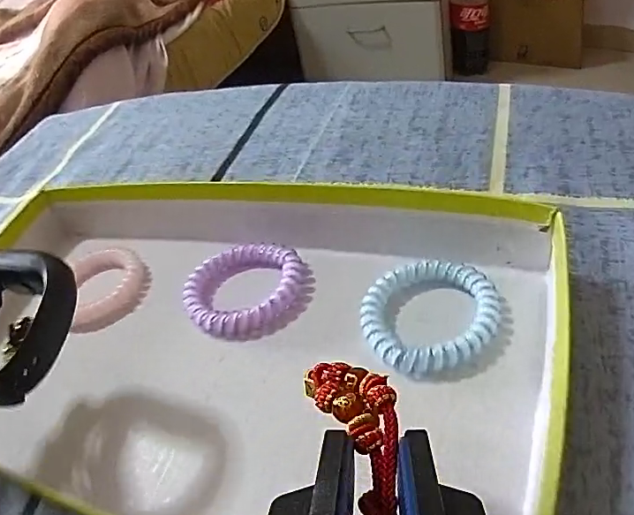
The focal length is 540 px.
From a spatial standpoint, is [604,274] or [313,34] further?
[313,34]

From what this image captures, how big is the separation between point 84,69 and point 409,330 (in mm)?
744

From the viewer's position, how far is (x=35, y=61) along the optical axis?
756 millimetres

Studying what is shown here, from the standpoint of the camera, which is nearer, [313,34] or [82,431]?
[82,431]

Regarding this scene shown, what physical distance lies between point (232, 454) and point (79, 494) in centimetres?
6.4

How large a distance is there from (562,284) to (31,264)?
0.18 meters

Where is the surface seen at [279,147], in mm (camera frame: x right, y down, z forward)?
(-23, -65, 317)

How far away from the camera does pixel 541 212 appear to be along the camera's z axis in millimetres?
193

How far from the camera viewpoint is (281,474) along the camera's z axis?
168 mm

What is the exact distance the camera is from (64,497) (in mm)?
165

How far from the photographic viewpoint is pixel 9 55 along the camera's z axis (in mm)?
1061

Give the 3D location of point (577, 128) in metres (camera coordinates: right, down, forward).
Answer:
(0.145, -0.077, 0.278)

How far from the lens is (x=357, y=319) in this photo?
210 mm

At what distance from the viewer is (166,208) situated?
10.34 inches

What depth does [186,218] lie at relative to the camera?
0.26m

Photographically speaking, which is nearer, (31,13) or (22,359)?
(22,359)

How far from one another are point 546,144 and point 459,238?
0.334 ft
